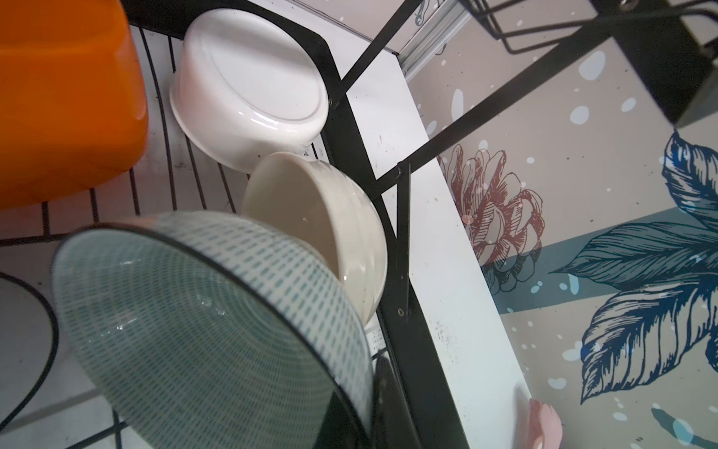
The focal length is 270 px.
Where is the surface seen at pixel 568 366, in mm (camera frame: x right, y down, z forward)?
(331, 207, 430)

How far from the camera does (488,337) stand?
0.39 m

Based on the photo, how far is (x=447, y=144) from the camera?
0.19 meters

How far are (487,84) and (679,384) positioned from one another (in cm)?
47.5

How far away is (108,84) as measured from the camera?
0.394 ft

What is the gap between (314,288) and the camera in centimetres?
7.3

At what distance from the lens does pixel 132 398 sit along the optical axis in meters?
0.11

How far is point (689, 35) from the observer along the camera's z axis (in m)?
0.10

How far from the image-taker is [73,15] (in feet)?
0.35

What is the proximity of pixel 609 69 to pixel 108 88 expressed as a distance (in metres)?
0.52

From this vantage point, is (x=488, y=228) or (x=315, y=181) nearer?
(x=315, y=181)

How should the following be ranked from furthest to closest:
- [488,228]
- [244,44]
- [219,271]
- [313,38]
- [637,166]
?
[488,228], [637,166], [313,38], [244,44], [219,271]

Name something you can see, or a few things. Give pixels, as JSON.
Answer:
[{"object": "cream bowl", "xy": [315, 219]}]

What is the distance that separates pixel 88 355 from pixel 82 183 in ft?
0.30

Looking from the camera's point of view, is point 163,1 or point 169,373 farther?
point 163,1

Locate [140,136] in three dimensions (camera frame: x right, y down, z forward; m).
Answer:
(-0.123, -0.047, 0.156)

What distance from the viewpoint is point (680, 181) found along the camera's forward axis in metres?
0.32

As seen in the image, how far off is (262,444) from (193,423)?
0.099 ft
